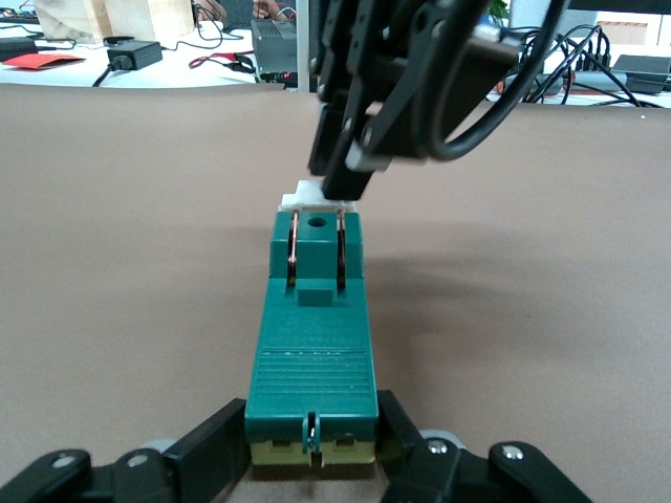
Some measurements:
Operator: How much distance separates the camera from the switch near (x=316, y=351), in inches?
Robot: 5.7in
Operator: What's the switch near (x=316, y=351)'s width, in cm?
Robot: 4.1cm
